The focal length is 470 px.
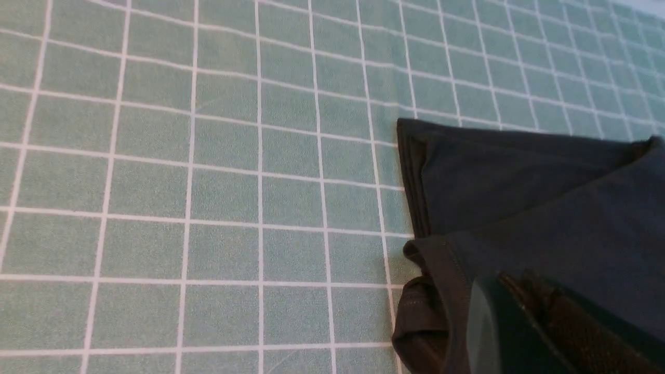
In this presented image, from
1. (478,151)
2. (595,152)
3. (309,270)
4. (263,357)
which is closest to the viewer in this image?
(263,357)

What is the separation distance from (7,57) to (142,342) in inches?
7.85

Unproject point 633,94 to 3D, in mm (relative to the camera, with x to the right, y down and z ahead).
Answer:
(365, -120, 576)

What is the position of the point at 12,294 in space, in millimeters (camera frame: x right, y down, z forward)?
(-173, 55, 253)

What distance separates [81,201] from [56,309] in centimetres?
6.4

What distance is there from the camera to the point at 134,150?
309 mm

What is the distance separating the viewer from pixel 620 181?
0.48m

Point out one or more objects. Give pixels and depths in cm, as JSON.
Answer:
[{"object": "shirt", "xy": [545, 207], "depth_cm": 43.9}]

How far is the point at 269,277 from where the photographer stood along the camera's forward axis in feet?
1.02

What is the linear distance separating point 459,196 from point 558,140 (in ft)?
0.53

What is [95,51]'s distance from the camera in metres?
0.32

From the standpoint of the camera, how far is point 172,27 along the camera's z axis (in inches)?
13.91

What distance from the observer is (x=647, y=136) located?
555 millimetres

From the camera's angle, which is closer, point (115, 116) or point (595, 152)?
point (115, 116)

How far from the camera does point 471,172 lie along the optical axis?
0.41 metres

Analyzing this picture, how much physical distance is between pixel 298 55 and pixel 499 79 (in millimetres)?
222

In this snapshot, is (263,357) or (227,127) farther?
(227,127)

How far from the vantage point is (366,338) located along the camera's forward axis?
321mm
